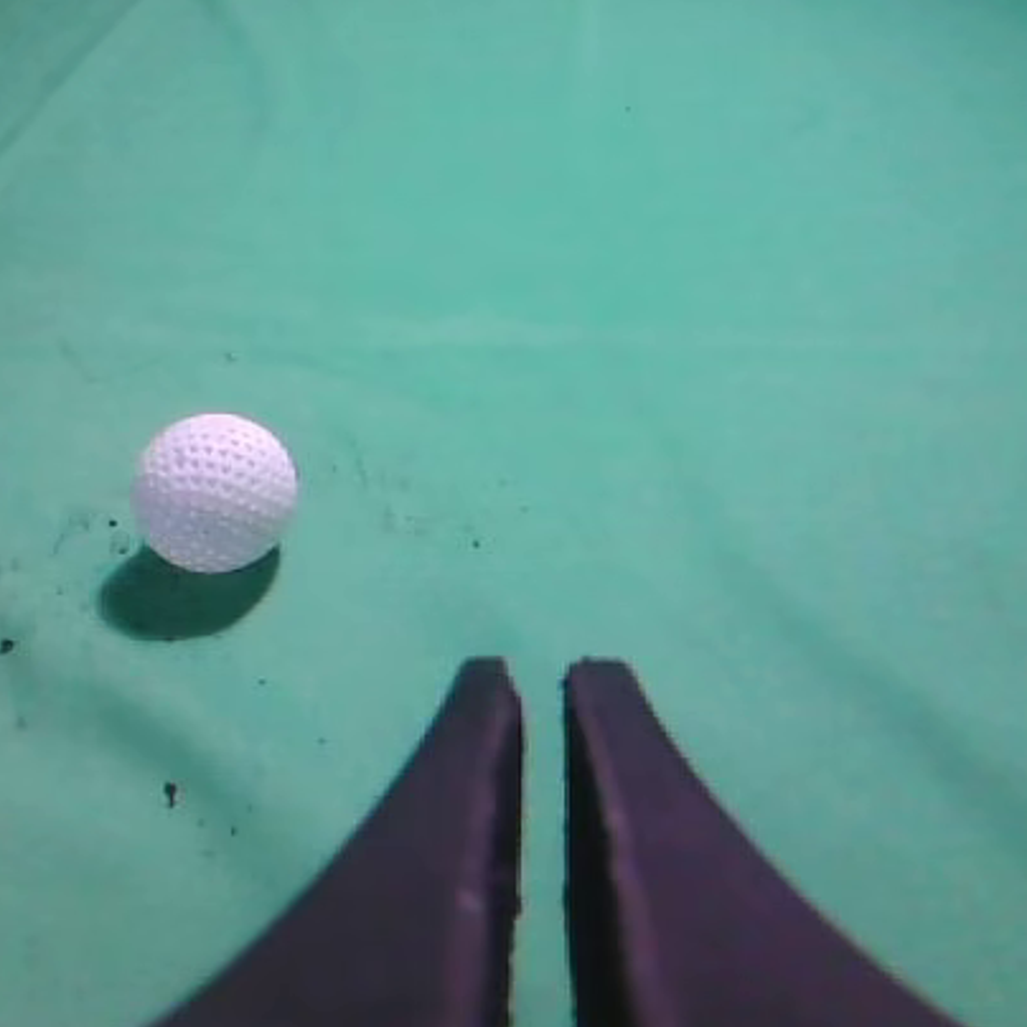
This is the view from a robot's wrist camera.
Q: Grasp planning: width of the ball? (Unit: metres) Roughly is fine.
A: 0.04 meters
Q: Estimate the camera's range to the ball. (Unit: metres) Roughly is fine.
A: 0.30 meters
